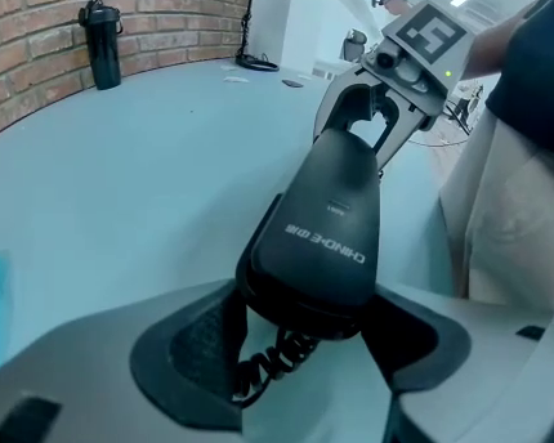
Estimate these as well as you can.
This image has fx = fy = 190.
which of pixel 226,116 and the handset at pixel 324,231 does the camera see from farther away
Pixel 226,116 is deeper.

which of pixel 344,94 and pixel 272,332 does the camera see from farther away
Pixel 344,94 is deeper.

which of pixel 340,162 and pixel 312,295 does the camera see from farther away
Pixel 340,162 is deeper.

